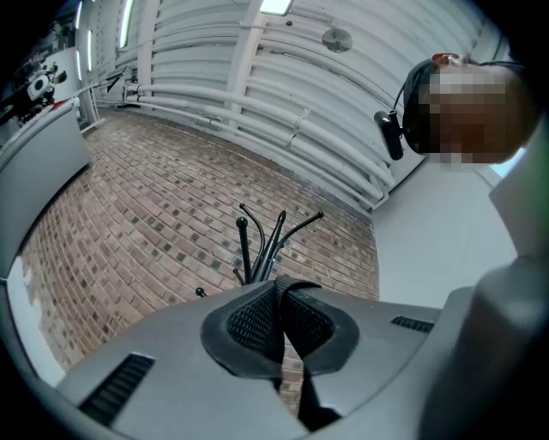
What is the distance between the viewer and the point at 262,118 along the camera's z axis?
1169 mm

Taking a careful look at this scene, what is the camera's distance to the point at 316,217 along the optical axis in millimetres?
389

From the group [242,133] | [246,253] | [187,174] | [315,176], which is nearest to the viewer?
[246,253]

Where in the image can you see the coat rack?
[262,249]

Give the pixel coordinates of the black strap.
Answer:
(279, 314)

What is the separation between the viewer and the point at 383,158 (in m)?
1.093

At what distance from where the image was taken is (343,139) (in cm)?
112.8

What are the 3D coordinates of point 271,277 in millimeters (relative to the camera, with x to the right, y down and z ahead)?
(-11, 291, 612)

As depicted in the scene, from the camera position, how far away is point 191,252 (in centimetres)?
54.7

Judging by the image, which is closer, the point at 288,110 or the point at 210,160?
the point at 210,160

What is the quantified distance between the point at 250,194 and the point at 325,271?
0.690 metres

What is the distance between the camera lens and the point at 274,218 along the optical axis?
818 millimetres

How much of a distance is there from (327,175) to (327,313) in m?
1.215

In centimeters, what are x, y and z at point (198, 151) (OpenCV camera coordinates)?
(-64.7, -57.8, 95.5)

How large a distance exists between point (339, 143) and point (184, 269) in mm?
1264

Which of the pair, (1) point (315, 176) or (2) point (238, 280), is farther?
(1) point (315, 176)

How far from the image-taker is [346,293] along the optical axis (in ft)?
2.240

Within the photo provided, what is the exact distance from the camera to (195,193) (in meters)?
0.724

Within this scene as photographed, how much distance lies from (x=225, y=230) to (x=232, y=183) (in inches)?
14.75
